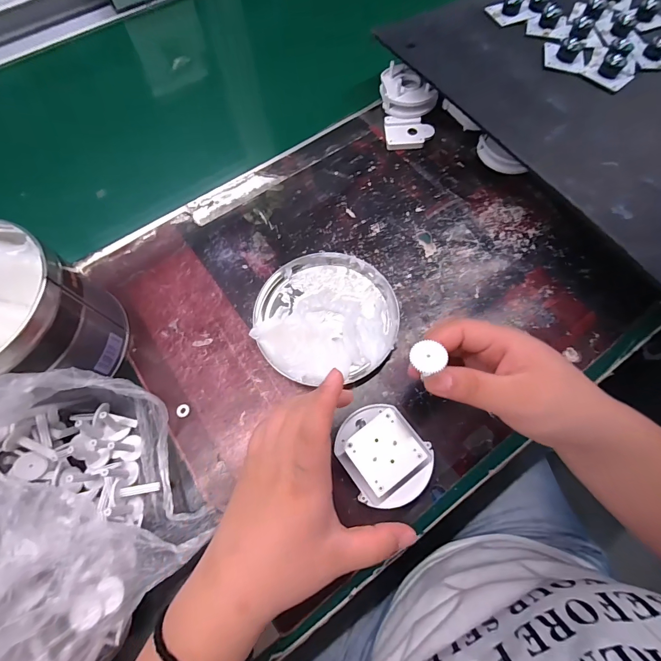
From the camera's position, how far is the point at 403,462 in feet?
0.80

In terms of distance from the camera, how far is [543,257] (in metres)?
0.35

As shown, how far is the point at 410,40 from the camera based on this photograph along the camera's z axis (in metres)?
0.39

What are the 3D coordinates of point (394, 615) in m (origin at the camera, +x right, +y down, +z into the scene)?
(0.063, 0.279, 0.347)

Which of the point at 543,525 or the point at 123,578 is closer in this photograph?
the point at 123,578

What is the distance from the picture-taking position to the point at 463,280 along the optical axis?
339 millimetres

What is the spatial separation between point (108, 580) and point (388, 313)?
0.28 meters

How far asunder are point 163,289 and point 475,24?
0.47 metres

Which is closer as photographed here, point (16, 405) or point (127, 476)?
point (16, 405)

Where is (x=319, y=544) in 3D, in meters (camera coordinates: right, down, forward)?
(-0.006, 0.119, 0.197)

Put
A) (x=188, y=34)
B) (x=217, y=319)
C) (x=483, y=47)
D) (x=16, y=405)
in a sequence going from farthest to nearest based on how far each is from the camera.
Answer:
(x=188, y=34), (x=483, y=47), (x=217, y=319), (x=16, y=405)

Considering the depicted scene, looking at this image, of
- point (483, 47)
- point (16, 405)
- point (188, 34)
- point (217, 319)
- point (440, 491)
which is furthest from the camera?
point (188, 34)

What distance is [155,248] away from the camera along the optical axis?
1.207 ft

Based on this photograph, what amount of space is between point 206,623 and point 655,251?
0.40m

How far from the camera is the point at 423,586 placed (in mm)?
351

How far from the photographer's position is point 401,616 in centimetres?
33.7

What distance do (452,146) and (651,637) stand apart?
439 mm

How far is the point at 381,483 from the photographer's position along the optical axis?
0.24m

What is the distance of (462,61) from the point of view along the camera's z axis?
36.6 centimetres

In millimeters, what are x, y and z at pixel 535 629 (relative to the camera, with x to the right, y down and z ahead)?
(127, 185, 219)

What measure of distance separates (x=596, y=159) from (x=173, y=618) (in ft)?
1.57

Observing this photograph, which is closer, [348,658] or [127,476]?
[127,476]

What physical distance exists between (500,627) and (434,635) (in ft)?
0.21
